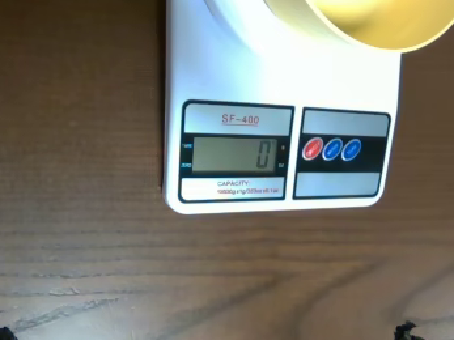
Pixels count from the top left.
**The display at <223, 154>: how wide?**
1.9 cm.

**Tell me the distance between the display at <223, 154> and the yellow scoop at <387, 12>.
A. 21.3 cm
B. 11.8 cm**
B

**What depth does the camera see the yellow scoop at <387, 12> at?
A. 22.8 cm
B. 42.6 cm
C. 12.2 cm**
A

